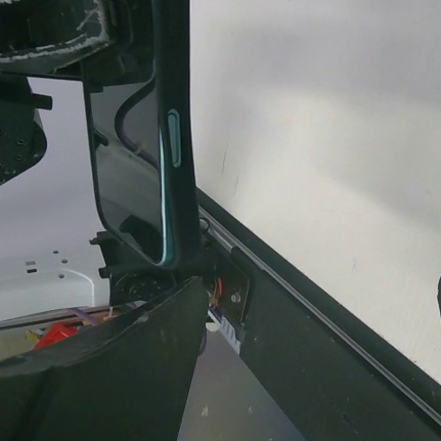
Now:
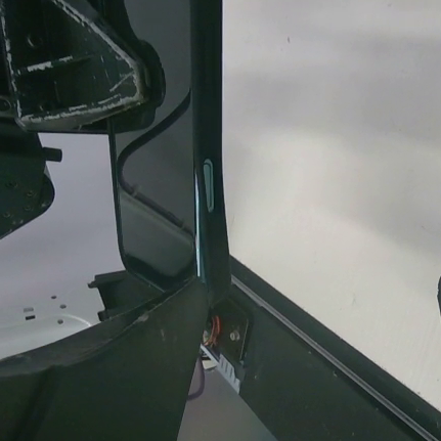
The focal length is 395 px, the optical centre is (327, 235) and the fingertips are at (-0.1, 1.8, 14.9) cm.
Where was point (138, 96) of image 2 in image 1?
[104, 36]
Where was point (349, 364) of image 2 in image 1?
[347, 330]
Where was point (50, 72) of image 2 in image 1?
[19, 7]
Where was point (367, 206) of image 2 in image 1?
[370, 172]
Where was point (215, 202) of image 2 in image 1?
[182, 156]
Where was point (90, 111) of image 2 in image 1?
[58, 51]
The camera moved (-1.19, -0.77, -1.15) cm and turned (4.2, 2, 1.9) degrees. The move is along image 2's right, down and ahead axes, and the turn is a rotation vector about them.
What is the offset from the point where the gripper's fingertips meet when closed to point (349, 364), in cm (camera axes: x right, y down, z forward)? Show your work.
In image 1: (347, 330)
Lens distortion: small
Corrected for the turn = (347, 330) rotated by (-4.2, -2, -1.9) degrees = (337, 361)
Parallax in x = 337 − 349 = -12 px
Pixels from centre = 337 − 327 = 10 px
Depth = (focal length × move right − pixels from centre × move ahead) ÷ parallax = (395 × (-1.19) − 10 × (-1.15)) ÷ (-12) = (-470.05 − (-11.5)) ÷ (-12) = -458.55 ÷ (-12) = 38.2 cm
Right of the camera = (x − centre x) × depth ÷ focal length = (349 − 327) × 38.2 ÷ 395 = 2.1 cm
Down from the camera = (y − centre y) × depth ÷ focal length = (364 − 235) × 38.2 ÷ 395 = 12.5 cm
Offset = (right, down, depth) − fingertips = (2.1, 12.5, 38.2) − (-0.1, 1.8, 14.9) = (2.2, 10.7, 23.3) cm
Would the fingertips close on that exact spot? no
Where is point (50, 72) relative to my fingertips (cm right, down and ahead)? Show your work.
In image 1: (19, 7)
Lens distortion: small
Corrected for the turn = (19, 7) rotated by (-4.2, -2, -1.9) degrees = (2, 49)
Parallax in x = 2 − 50 = -48 px
Pixels from centre = 2 − 327 = -325 px
Depth = (focal length × move right − pixels from centre × move ahead) ÷ parallax = (395 × (-1.19) − (-325) × (-1.15)) ÷ (-48) = (-470.05 − 373.75) ÷ (-48) = -843.8 ÷ (-48) = 17.6 cm
Right of the camera ≈ -12.6 cm
Down from the camera ≈ -7.4 cm
Offset = (right, down, depth) − fingertips = (-12.6, -7.4, 17.6) − (-0.1, 1.8, 14.9) = (-12.5, -9.2, 2.7) cm
Would the fingertips close on that exact spot? no
